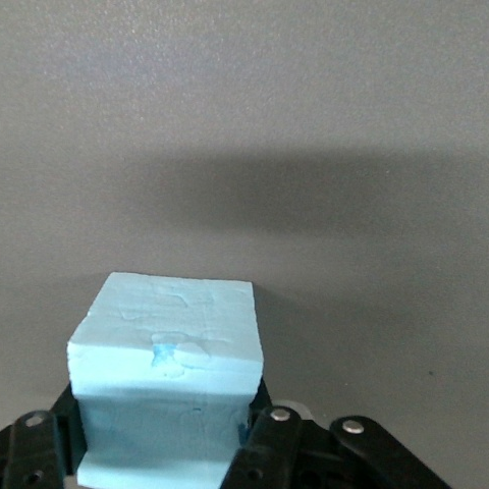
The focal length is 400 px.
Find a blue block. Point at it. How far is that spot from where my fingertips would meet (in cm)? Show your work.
Where the fingertips would meet: at (170, 398), depth ≈ 16.4 cm
Blue block: at (166, 354), depth ≈ 11.9 cm
Ahead = object depth − fingertip depth = 11.9 − 16.4 = -4.5 cm
Right of the fingertips ≈ 0.2 cm
Down from the fingertips ≈ -3.1 cm
Straight-line distance = √(ahead² + right² + down²) = √((-4.5)² + 0.2² + (-3.1)²) = 5.5 cm
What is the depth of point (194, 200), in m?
0.156
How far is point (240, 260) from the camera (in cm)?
16.3
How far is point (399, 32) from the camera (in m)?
0.131
